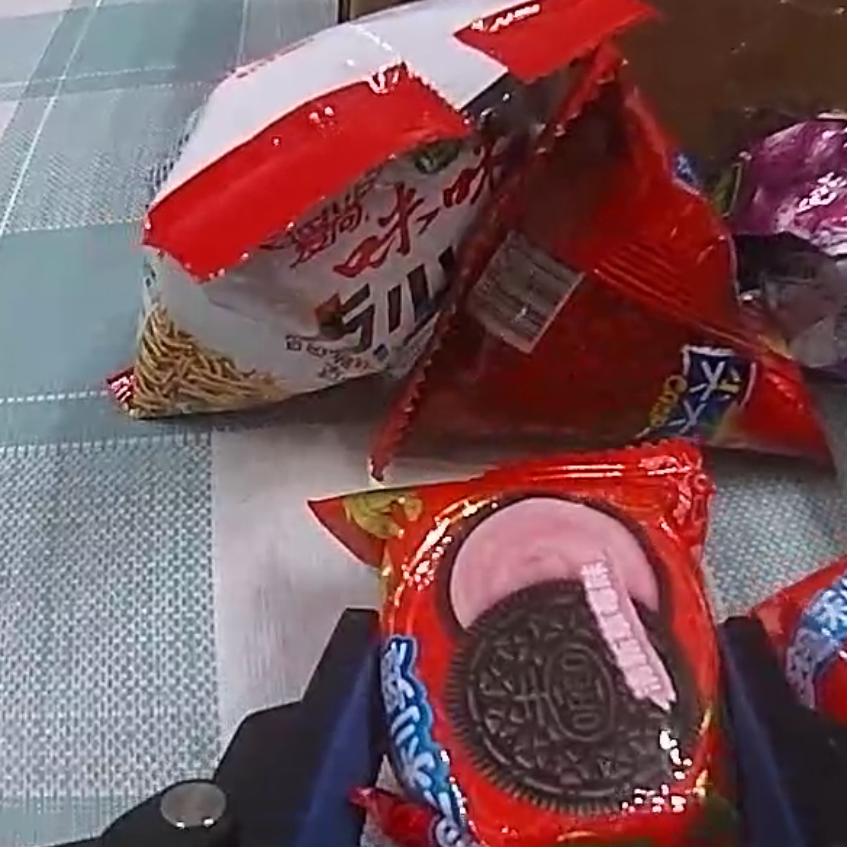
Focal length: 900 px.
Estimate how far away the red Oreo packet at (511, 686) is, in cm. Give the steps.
True span ≈ 4.1 cm
Endpoints: (383, 704), (717, 659)
Span in the image = sqrt((717 - 383)^2 + (704 - 659)^2) = 337 px
Depth = focal length * true span / span in the image = 900 * 4.1 / 337 = 10.9 cm
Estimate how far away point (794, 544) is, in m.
0.171
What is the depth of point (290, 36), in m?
0.287
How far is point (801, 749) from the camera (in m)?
0.089
